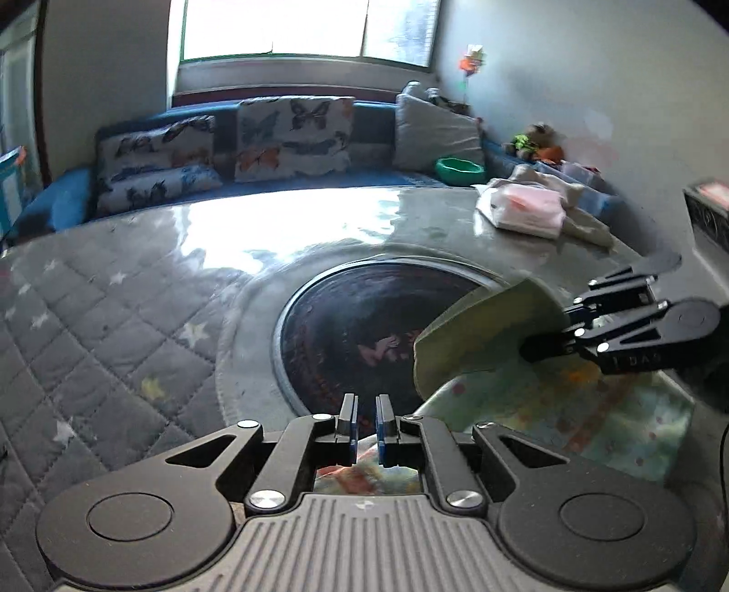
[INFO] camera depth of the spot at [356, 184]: 61.6 inches.
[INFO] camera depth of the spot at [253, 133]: 57.3 inches.
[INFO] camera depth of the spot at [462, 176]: 64.2 inches.
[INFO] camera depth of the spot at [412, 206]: 19.7 inches.
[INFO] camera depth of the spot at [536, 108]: 66.5 inches.
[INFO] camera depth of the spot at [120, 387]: 7.6 inches.
